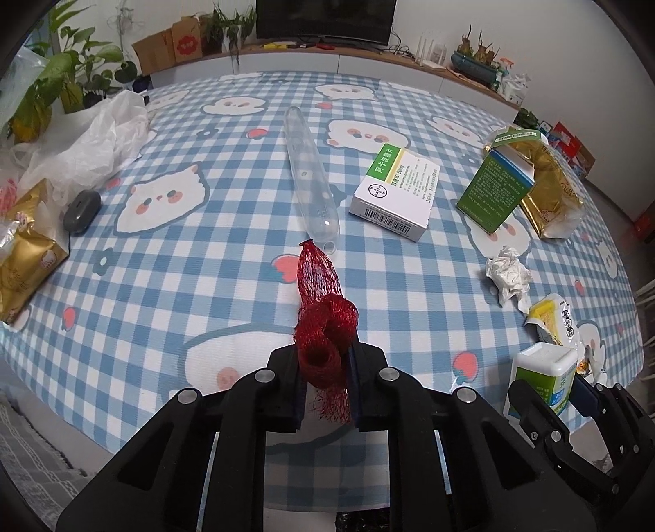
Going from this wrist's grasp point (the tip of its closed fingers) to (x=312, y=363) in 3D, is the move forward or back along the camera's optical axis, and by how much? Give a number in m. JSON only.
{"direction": "back", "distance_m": 0.049}

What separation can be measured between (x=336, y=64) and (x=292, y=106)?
3.555ft

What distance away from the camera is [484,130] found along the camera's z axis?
340mm

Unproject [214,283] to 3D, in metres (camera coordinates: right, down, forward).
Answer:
(-0.077, 0.010, 0.163)

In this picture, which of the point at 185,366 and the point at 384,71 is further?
the point at 384,71

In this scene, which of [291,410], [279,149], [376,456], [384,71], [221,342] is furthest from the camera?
[384,71]

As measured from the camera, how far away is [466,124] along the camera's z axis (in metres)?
0.336

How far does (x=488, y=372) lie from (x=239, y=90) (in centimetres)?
49.6

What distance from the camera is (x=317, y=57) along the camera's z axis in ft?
3.090

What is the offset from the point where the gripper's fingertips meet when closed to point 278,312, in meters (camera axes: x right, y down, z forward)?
(-0.030, -0.007, 0.027)

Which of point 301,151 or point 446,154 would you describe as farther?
point 446,154

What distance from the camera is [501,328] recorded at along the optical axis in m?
0.161

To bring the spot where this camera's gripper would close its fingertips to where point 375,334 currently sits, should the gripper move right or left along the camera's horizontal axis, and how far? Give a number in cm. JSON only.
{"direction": "right", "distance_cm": 3.2}

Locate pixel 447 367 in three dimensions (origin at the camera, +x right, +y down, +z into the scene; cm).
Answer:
(8.2, 6.6, 14.6)

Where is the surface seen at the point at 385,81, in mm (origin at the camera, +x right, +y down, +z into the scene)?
(120, -376, 393)

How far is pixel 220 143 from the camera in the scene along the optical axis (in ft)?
0.801

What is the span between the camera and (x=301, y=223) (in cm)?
19.3

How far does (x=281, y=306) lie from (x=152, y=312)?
0.317 ft

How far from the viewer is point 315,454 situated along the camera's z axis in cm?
11.6

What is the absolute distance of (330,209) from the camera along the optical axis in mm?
202

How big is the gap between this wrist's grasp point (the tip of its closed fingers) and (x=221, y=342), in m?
0.067

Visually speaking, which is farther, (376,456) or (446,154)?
(446,154)

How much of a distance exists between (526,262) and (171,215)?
343mm

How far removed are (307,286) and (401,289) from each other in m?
0.080

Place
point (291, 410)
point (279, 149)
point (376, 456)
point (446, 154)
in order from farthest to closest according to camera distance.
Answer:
point (446, 154), point (279, 149), point (376, 456), point (291, 410)

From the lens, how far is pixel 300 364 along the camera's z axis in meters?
0.082

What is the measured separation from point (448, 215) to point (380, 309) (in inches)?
4.78
